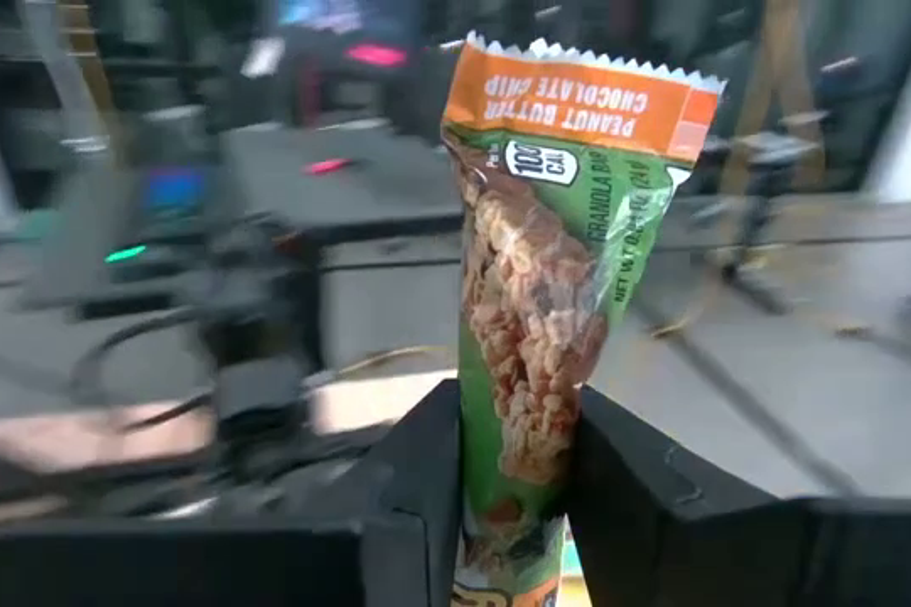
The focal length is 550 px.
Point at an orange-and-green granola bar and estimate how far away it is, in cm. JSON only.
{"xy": [540, 304], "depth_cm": 8.5}
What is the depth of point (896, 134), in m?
3.789
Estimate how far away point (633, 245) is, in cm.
8.9
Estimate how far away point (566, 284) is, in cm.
8.6
